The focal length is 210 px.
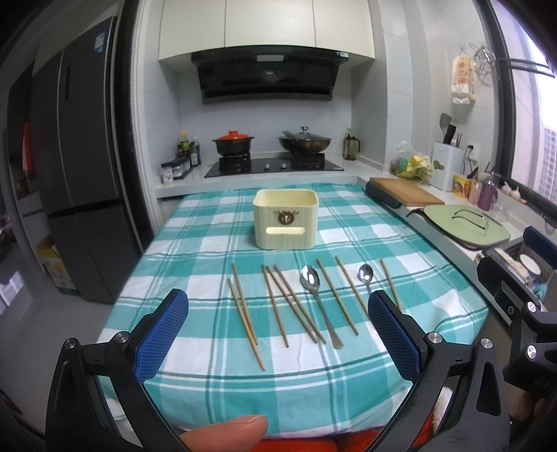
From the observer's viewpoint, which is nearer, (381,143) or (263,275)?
(263,275)

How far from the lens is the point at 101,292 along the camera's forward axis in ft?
3.606

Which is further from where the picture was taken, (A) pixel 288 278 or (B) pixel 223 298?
(A) pixel 288 278

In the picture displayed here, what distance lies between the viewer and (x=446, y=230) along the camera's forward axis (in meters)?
0.464

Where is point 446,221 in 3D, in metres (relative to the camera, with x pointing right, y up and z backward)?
(0.522, 0.027, -0.510)

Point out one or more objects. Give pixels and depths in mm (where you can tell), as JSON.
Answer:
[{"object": "dark fridge", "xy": [83, 173]}, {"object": "small spoon", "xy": [366, 276], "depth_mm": 448}, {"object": "green lid", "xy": [467, 226]}, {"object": "red-lidded pot", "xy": [232, 142], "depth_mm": 1089}, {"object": "cream utensil box", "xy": [285, 218], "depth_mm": 509}, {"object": "wok", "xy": [304, 142], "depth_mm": 1082}]

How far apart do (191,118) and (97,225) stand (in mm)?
936

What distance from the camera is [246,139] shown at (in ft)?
3.677

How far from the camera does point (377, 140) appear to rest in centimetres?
111.3

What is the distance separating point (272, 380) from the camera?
0.250m

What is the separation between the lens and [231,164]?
1.155 meters

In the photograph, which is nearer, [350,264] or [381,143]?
[350,264]

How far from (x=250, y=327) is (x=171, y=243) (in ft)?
1.259

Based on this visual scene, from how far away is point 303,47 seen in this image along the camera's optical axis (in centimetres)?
84.6

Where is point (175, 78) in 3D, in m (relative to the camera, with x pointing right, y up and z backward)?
(-0.675, 1.011, -1.046)

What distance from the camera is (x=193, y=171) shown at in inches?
47.98

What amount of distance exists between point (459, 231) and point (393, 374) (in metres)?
0.464

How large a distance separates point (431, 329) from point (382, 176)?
0.903 meters
